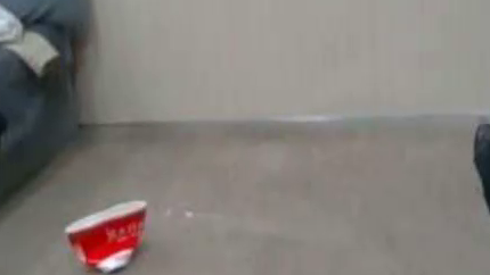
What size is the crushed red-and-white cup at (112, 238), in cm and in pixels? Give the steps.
Physical size ~ 13.6 cm
Endpoints: (76, 253), (144, 226)
Size in the image = sqrt((144 - 76)**2 + (253 - 226)**2) = 73 px
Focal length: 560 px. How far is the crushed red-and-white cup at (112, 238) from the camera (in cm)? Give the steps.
Depth = focal length * physical size / size in the image = 560 * 13.6 / 73 = 104.3 cm
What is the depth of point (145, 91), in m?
1.627
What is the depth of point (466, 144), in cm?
125.9
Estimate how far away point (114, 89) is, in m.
1.656
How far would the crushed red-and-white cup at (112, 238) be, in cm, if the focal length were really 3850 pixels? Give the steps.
Depth = focal length * physical size / size in the image = 3850 * 13.6 / 73 = 717.3 cm
